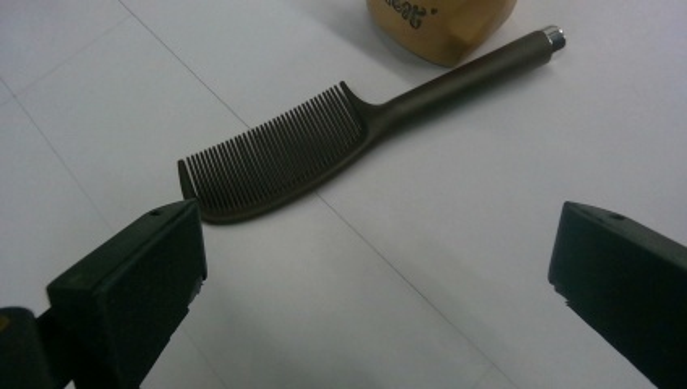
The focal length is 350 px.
<question>open gripper how much for the handle at pixel (529, 52)?</question>
<answer>15 mm or so.</answer>
<question>The handle at pixel (529, 52), length end to end?</question>
<answer>It's 115 mm long.</answer>
<question>Work out how far the tan cup at pixel (439, 28) is from the camera's viewpoint.</question>
<answer>About 176 mm from the camera.</answer>
